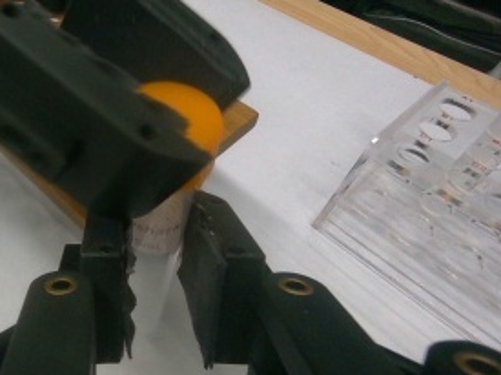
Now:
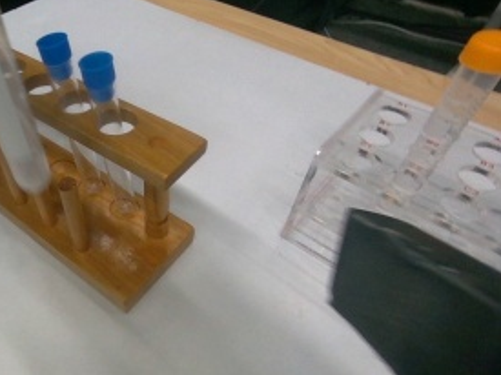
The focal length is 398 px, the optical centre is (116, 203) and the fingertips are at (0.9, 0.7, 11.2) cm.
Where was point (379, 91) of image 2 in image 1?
[443, 83]
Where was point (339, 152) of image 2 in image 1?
[396, 141]
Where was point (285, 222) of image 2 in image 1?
[319, 212]
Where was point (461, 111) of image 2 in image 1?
out of view
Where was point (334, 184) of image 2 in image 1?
[374, 178]
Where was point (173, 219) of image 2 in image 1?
[203, 194]
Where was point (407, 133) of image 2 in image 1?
[470, 130]
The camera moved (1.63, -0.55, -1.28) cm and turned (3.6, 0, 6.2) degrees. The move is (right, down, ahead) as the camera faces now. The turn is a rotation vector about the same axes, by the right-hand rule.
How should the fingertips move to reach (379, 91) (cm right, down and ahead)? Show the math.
Match in image 1: (443, 83)
Lens distortion: small
Corrected for the turn = (443, 83) rotated by (-3.6, 0, -6.2) degrees = (423, 76)
Disparity in x = 423 - 379 = 44 px
Pixels from centre = 423 - 116 = 307 px
Depth = (focal length × move right - pixels from centre × move ahead) / disparity = (398 × 1.63 - 307 × (-1.28)) / 44 = (648.74 - (-392.96)) / 44 = 1041.7 / 44 = 23.7 cm
Right of the camera ≈ 15.9 cm
Down from the camera ≈ -6.7 cm
Offset = (right, down, depth) - fingertips = (15.9, -6.7, 23.7) - (0.9, 0.7, 11.2) = (15.0, -7.4, 12.5) cm
Would closing now pinch that exact spot? no
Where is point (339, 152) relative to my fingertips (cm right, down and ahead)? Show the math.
Match in image 1: (396, 141)
Lens distortion: small
Corrected for the turn = (396, 141) rotated by (-3.6, 0, -6.2) degrees = (386, 137)
Disparity in x = 386 - 339 = 47 px
Pixels from centre = 386 - 116 = 270 px
Depth = (focal length × move right - pixels from centre × move ahead) / disparity = (398 × 1.63 - 270 × (-1.28)) / 47 = (648.74 - (-345.6)) / 47 = 994.34 / 47 = 21.2 cm
Right of the camera = (x - centre x) × depth / focal length = (339 - 116) × 21.2 / 398 = 11.9 cm
Down from the camera = (y - centre y) × depth / focal length = (152 - 203) × 21.2 / 398 = -2.7 cm
Offset = (right, down, depth) - fingertips = (11.9, -2.7, 21.2) - (0.9, 0.7, 11.2) = (11.0, -3.4, 10.0) cm
Would closing now pinch that exact spot? no
